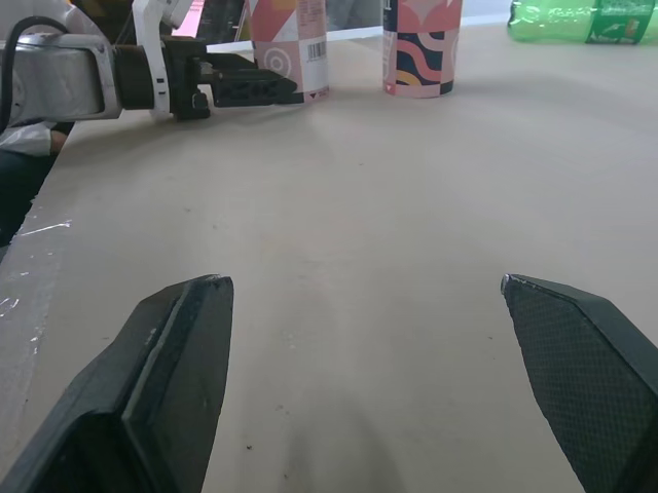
shallower of the surface at 343,404 and the surface at 309,337	surface at 343,404
shallower of the surface at 196,317 and the surface at 260,429	surface at 196,317
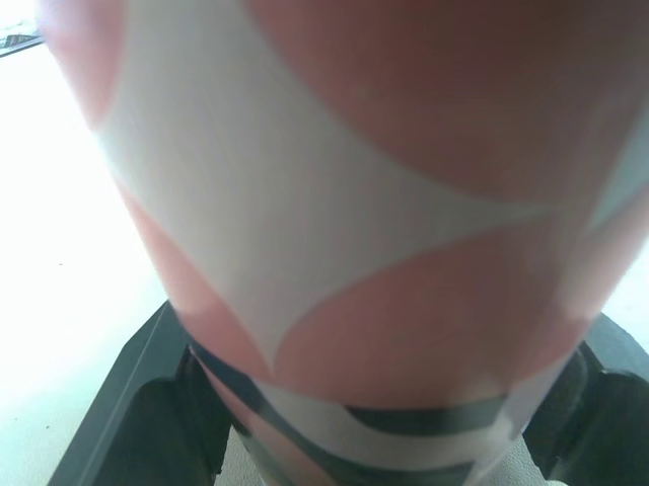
shallower of the surface at 71,285 and the surface at 67,388	surface at 67,388
